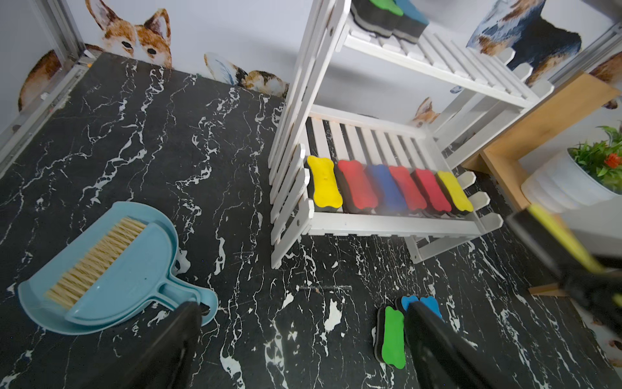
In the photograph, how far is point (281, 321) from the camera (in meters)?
0.304

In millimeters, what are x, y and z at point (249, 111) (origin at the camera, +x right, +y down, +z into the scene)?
(-128, -172, 508)

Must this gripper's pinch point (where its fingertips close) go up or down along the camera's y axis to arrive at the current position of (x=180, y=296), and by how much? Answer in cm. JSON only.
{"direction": "down", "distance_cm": 6.8}

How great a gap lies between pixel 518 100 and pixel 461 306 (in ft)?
1.132

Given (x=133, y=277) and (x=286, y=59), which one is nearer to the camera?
(x=133, y=277)

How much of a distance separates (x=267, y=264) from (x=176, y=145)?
0.863ft

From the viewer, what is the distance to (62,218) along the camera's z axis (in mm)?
285

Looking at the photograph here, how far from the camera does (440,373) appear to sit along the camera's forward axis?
0.076 meters

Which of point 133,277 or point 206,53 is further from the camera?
point 206,53

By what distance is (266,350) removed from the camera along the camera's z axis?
0.922 feet

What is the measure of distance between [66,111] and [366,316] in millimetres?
593

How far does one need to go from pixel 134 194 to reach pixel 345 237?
1.163 ft

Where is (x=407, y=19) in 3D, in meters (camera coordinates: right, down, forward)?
(0.096, -0.148, 0.202)

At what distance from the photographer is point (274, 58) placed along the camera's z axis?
1.706 feet

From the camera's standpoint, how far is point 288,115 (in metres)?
0.301

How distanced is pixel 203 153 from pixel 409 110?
0.603 m

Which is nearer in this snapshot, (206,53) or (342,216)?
(342,216)

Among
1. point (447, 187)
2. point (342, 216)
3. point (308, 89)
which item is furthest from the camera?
point (447, 187)

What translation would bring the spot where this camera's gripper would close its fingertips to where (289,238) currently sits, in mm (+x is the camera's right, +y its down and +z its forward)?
(-18, 5, 172)

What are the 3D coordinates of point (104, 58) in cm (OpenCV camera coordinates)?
(-41.7, -25.7, 45.2)

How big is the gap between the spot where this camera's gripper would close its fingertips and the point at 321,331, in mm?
260

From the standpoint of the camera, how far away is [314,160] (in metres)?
0.277

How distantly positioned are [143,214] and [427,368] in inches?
14.12

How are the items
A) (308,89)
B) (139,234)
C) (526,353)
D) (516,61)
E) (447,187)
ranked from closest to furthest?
1. (308,89)
2. (139,234)
3. (447,187)
4. (526,353)
5. (516,61)

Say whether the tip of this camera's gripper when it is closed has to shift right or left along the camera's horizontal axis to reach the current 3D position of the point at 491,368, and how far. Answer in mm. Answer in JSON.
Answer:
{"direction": "right", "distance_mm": 52}

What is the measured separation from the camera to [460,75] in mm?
232

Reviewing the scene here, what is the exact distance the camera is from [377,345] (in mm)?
322
